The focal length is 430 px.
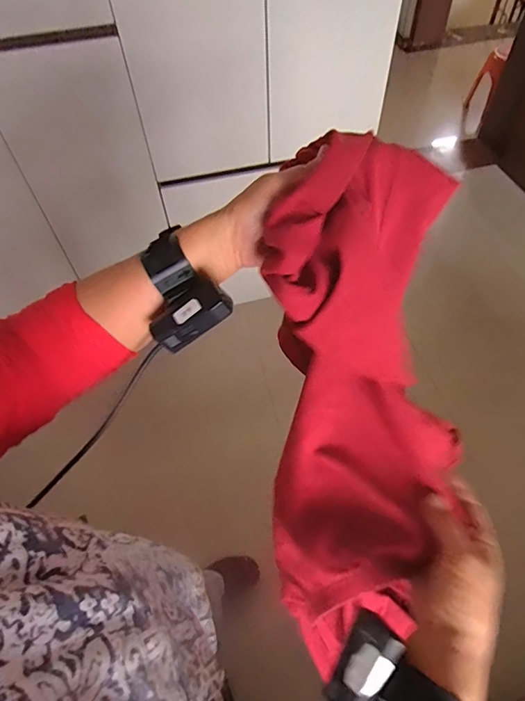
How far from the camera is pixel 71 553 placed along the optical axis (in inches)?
10.71

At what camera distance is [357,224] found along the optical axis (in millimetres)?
327

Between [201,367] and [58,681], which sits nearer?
[58,681]

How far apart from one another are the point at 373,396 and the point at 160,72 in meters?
1.139

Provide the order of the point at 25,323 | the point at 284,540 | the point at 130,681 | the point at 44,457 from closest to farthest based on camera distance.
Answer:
the point at 130,681 < the point at 25,323 < the point at 284,540 < the point at 44,457

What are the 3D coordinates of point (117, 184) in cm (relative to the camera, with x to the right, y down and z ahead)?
(-47.4, -53.9, 140.2)

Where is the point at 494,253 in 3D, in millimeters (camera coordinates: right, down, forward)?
(1155, -482, 2143)

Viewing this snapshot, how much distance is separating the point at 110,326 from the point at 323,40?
1.068m

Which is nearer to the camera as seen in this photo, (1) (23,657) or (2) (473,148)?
(1) (23,657)

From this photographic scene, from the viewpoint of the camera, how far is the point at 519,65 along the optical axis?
1866mm

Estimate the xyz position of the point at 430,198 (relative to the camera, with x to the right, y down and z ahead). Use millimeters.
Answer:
(138, -125, 355)

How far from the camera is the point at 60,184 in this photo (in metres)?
1.376

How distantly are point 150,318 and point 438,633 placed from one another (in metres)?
0.334

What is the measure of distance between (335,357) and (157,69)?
1.099 metres

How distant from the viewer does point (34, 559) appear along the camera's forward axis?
0.798ft

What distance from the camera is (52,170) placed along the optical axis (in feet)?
4.349

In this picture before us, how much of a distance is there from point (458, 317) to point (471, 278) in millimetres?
208

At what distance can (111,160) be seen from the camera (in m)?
1.307

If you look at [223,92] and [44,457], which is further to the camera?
[223,92]

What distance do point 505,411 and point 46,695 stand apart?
2276 mm

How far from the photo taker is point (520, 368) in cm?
206.3

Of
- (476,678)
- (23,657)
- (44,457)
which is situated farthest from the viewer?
(44,457)

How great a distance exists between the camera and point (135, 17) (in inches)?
38.42
